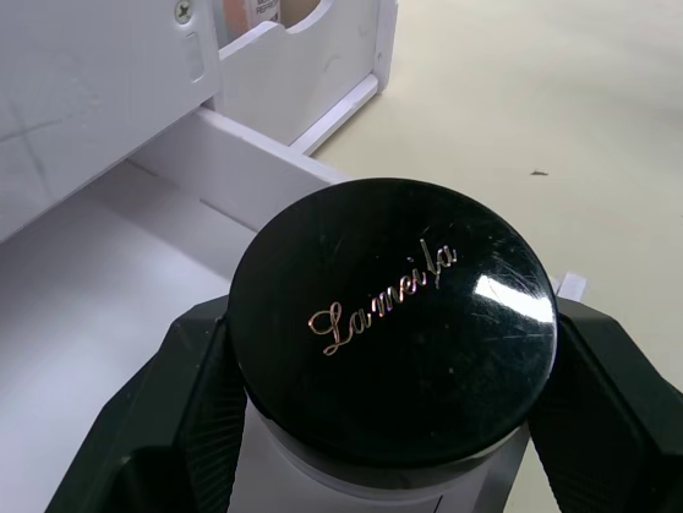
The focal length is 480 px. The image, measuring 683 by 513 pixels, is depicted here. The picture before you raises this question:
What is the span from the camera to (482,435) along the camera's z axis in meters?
0.064

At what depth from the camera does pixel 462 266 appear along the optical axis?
0.247 ft

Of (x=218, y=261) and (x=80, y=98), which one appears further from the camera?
(x=218, y=261)

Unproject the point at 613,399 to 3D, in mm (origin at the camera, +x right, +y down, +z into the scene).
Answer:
(35, 19, 63)

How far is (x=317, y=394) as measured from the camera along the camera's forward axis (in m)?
0.067

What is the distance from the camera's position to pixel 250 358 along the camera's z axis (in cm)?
7.1

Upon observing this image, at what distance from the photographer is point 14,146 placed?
89 mm

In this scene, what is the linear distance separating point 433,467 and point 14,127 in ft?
0.304

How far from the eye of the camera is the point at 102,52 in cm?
9.8

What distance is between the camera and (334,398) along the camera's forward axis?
6.6 cm

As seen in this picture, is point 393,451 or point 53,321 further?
point 53,321

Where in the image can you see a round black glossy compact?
(392,317)

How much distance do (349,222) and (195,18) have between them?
75mm

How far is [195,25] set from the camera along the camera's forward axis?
0.389ft

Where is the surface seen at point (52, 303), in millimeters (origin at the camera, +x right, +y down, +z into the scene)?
(-83, 13, 137)

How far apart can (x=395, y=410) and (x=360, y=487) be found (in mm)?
17

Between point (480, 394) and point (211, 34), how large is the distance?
0.110 m

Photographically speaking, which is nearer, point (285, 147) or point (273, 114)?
point (285, 147)
